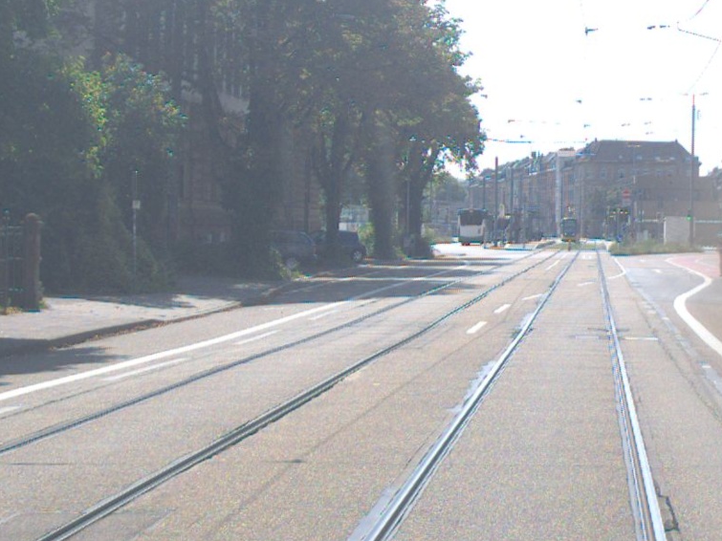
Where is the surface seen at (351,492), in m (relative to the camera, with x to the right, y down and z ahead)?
(-0.05, 1.27, 9.42)

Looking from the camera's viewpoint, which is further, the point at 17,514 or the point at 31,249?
the point at 31,249

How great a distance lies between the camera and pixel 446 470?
10139mm

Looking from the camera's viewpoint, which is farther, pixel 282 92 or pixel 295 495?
pixel 282 92

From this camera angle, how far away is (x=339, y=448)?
11.3 m

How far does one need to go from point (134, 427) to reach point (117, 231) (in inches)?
1020

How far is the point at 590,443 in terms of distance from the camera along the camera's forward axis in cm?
1140

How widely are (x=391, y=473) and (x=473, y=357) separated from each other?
912 cm

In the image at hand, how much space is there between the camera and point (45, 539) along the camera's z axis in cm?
817

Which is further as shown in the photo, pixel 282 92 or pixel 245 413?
pixel 282 92

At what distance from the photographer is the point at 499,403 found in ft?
46.3

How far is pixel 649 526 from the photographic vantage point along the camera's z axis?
825 cm

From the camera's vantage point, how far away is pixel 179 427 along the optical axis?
12624 mm

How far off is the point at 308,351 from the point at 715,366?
17.5 ft

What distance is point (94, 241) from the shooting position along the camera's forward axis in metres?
37.5

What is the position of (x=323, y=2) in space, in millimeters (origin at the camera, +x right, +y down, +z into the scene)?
(-1119, -7796, 47564)

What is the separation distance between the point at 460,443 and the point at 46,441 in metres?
3.05

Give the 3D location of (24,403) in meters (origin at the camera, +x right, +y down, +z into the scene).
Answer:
(-3.04, 1.16, 14.73)

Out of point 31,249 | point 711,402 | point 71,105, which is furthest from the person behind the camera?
point 31,249

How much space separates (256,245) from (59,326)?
24244 millimetres

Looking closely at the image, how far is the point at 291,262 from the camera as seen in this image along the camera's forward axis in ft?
188

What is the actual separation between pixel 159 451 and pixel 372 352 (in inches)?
356

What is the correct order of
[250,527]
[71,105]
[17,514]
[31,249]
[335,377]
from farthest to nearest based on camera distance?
1. [31,249]
2. [71,105]
3. [335,377]
4. [17,514]
5. [250,527]
